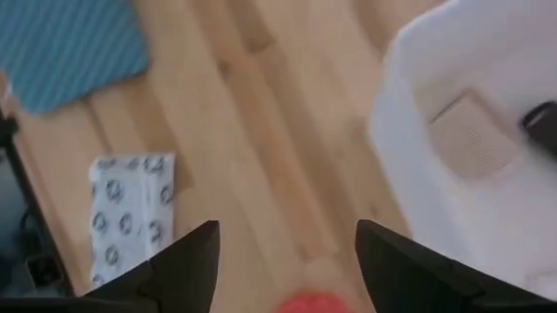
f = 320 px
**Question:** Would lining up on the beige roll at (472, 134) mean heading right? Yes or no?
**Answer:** Yes.

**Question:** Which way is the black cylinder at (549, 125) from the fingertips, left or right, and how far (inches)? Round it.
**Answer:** Should be 11in to the right.

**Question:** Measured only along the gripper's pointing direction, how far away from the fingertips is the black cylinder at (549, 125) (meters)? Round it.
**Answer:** Roughly 0.22m.

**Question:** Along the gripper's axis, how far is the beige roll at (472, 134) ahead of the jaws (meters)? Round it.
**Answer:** 0.22m.

